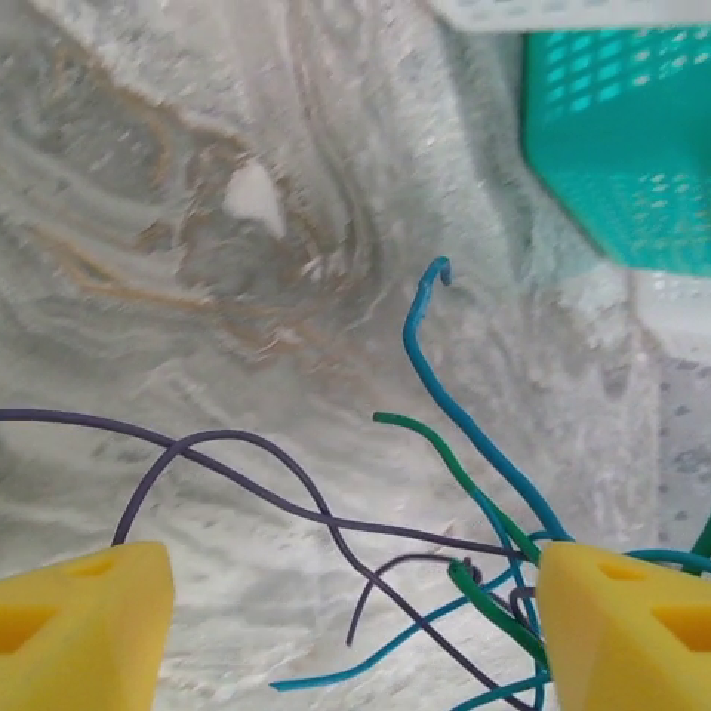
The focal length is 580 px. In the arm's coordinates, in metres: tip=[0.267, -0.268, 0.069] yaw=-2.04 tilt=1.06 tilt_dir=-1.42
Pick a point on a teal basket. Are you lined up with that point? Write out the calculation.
Teal basket: pixel (651, 125)
Spot straight below the gripper: (148, 533)
Offset right in the image: about 0.191 m
Offset up in the image: about 0.147 m
Image right, in the arm's axes = (cos(yaw), sin(yaw)) = (cos(-2.04), sin(-2.04)) = (-0.452, -0.892)
Image up, in the arm's axes = (-sin(yaw), cos(yaw)) = (0.892, -0.452)
Move = offset right * image right + offset up * image up = 0.191 * (-0.452, -0.892) + 0.147 * (0.892, -0.452) = (0.045, -0.237) m
Goal = tip + move = (0.267, -0.268) + (0.045, -0.237) = (0.312, -0.505) m
Distance to move = sqrt(0.045^2 + (-0.237)^2) = 0.241 m
Lined up (within 0.02 m)? 0.241 >= 0.02, so no
